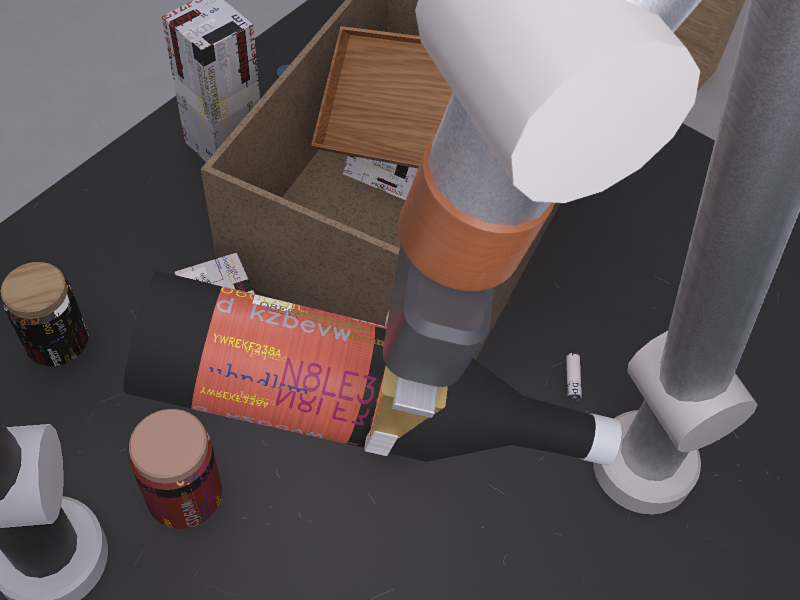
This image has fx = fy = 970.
quick q: the jar near (44, 313) under 50 cm from the cam? Return a boolean.
Answer: false
distance camera the bottle near (326, 377)
Reply in plain English.
Answer: 55.8 cm or so.
Quick one: how much further out is the spot at pixel (652, 261) than the spot at pixel (387, 384)? Reply in plain English.
Answer: The spot at pixel (652, 261) is farther by 63.8 cm.
Could you work out the distance between the spot at pixel (387, 28) and the jar near (44, 313)? Reply in plain English.
Answer: Around 57.3 cm.
Depth reading at the box near (211, 70)? Reply in plain English.
Answer: Approximately 103.3 cm.
From the camera, how far is the spot at pixel (298, 108)? Reply in plain English.
Answer: Roughly 108.1 cm from the viewpoint.
